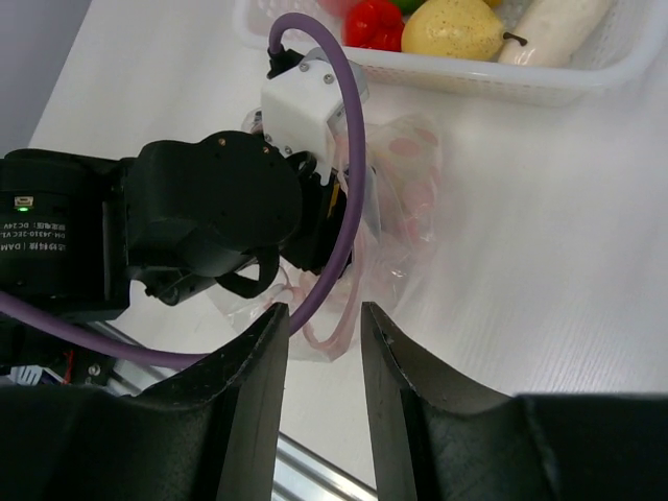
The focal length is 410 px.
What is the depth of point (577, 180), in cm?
35.4
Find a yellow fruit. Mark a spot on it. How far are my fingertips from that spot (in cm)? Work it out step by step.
Where the fingertips would meet: at (323, 309), depth ≈ 14.9 cm
Yellow fruit: at (449, 28), depth ≈ 33.8 cm
Forward = object depth − fingertip depth = 33.8 − 14.9 = 18.9 cm
Right of the fingertips ≈ 10.0 cm
Down from the fingertips ≈ -20.8 cm
Total distance = √(forward² + right² + down²) = √(18.9² + 10.0² + (-20.8)²) = 29.8 cm
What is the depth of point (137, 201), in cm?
18.4
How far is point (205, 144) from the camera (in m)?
0.173
